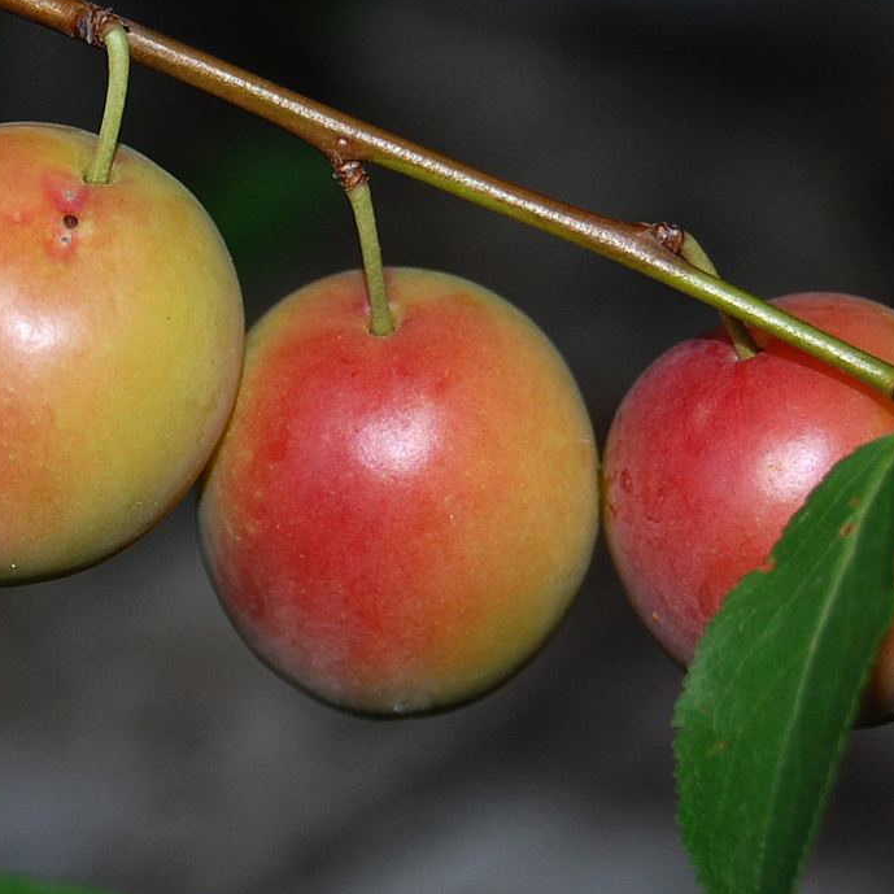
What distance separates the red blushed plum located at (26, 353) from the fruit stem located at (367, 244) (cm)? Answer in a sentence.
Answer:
It's about 3.1 centimetres.
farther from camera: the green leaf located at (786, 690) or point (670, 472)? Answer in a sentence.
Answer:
That's point (670, 472).
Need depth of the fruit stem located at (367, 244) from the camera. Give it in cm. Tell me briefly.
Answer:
Estimated at 15.9 centimetres.
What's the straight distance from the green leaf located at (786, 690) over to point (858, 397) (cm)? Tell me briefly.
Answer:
About 3.0 centimetres apart.
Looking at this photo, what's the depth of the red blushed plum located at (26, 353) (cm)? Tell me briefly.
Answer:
14.3 centimetres or so.
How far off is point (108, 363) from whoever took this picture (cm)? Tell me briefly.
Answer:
Somewhere near 14.5 centimetres.
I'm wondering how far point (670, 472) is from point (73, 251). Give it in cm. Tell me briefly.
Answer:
Just about 5.2 centimetres.
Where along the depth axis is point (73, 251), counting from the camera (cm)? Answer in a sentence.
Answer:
It's roughly 14.5 centimetres from the lens.
